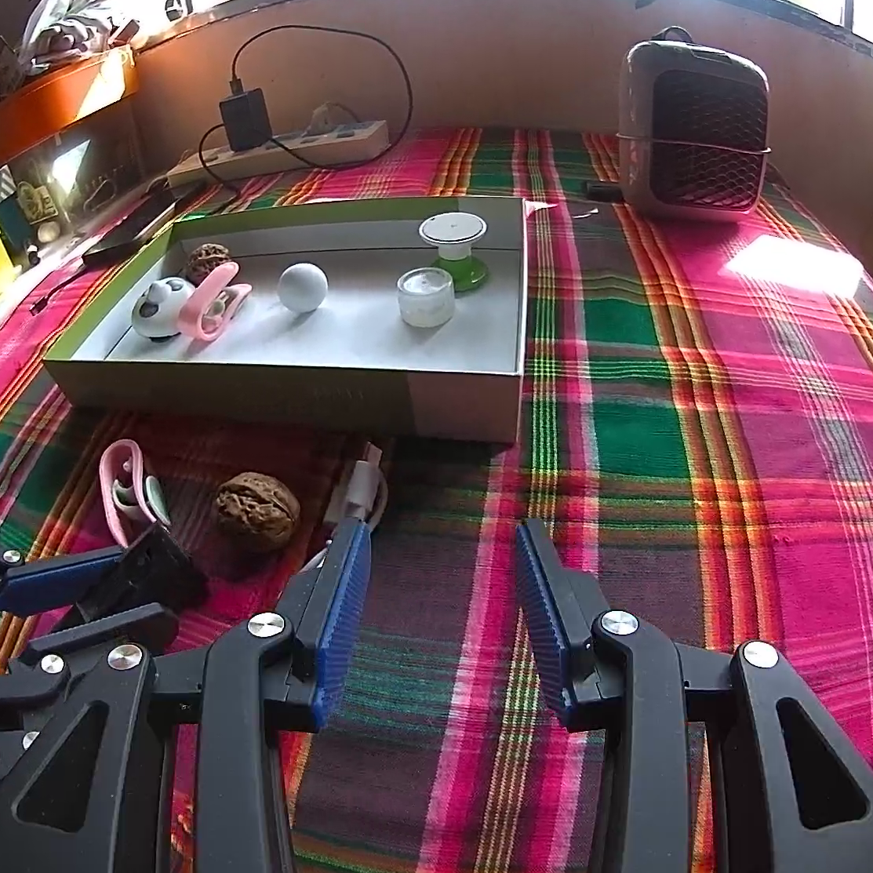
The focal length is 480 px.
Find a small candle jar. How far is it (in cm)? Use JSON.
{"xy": [424, 293], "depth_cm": 21.9}
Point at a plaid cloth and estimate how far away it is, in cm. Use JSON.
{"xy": [760, 460], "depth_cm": 16.3}
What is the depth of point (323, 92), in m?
0.489
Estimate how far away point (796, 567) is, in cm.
13.0
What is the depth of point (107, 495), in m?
0.156
